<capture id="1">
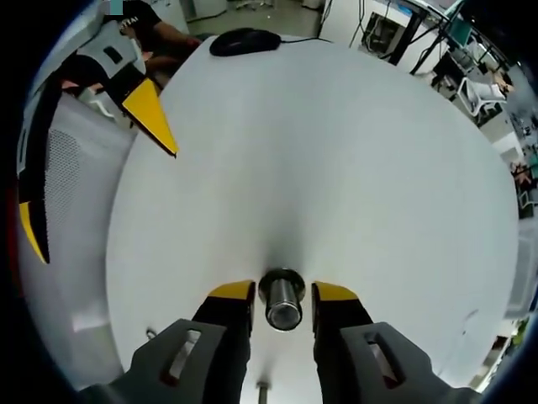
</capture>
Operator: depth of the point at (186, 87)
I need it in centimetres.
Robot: Somewhere near 18.2cm.
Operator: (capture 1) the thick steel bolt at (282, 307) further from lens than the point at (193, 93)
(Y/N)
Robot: N.
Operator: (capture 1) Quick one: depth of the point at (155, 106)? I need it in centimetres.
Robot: It's about 6.7cm away.
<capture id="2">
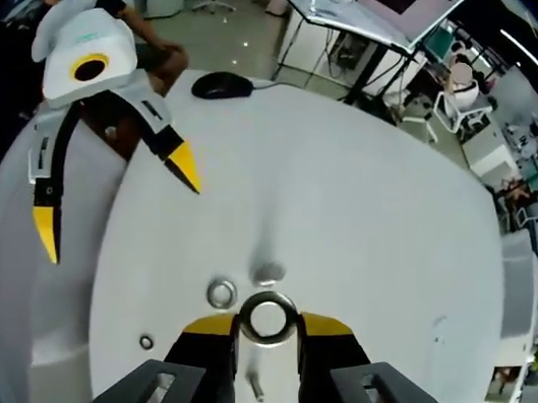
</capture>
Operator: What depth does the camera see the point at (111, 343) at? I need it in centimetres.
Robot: 16.9cm.
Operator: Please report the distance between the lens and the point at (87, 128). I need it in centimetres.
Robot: 19.4cm or so.
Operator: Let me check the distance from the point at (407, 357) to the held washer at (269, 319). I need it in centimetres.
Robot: approx 26.8cm
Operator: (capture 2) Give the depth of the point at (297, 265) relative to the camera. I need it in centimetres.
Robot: Its depth is about 26.5cm.
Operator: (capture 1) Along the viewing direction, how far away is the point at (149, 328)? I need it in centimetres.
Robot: The camera is 12.5cm from the point at (149, 328).
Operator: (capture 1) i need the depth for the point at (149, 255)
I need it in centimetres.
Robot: Roughly 14.2cm.
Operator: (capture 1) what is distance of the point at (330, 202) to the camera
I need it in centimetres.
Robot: Around 15.3cm.
